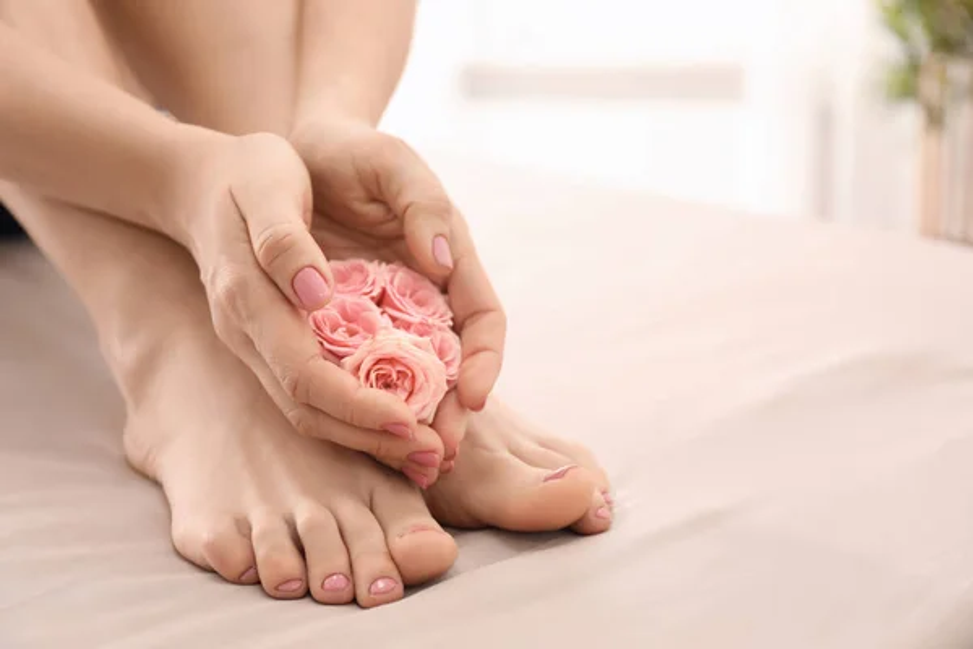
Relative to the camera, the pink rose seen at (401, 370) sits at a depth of 88 cm.
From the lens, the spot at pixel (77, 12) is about 107 cm away.
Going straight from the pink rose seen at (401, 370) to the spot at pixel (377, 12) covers 30 cm.
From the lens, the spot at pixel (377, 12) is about 111 cm away.
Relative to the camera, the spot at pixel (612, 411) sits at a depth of 102 cm.
